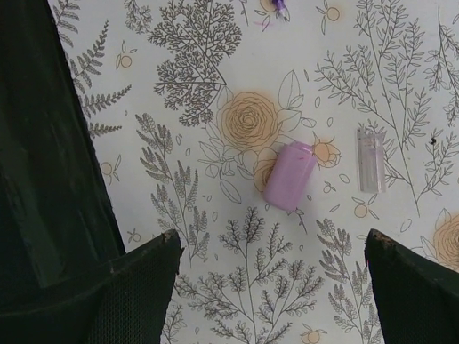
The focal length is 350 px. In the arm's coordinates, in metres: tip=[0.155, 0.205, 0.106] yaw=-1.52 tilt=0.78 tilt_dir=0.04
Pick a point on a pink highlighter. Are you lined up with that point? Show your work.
Pink highlighter: at (284, 192)
Going straight down, the gripper lands at: (272, 209)
Offset right in the picture ~ 0.008 m
Offset up in the picture ~ 0.012 m
Picture right, in the arm's axes = (cos(yaw), sin(yaw)) = (cos(-1.52), sin(-1.52)) = (0.051, -0.999)
Picture up, in the arm's axes = (-sin(yaw), cos(yaw)) = (0.999, 0.051)
Move = offset right * picture right + offset up * picture up = 0.008 * (0.051, -0.999) + 0.012 * (0.999, 0.051) = (0.012, -0.007) m
Target = tip + move = (0.155, 0.205) + (0.012, -0.007) = (0.167, 0.198) m
Length of the move = sqrt(0.012**2 + (-0.007)**2) = 0.014 m
Lined up (within 0.02 m)? 0.014 < 0.02, so yes
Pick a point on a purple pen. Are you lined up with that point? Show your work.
Purple pen: at (279, 1)
Going straight down, the gripper lands at: (272, 209)
Offset right in the picture ~ 0.005 m
Offset up in the picture ~ 0.132 m
Picture right, in the arm's axes = (cos(yaw), sin(yaw)) = (cos(-1.52), sin(-1.52)) = (0.051, -0.999)
Picture up, in the arm's axes = (-sin(yaw), cos(yaw)) = (0.999, 0.051)
Move = offset right * picture right + offset up * picture up = 0.005 * (0.051, -0.999) + 0.132 * (0.999, 0.051) = (0.132, 0.002) m
Target = tip + move = (0.155, 0.205) + (0.132, 0.002) = (0.287, 0.207) m
Length of the move = sqrt(0.132**2 + 0.002**2) = 0.132 m
Lined up (within 0.02 m)? 0.132 >= 0.02, so no
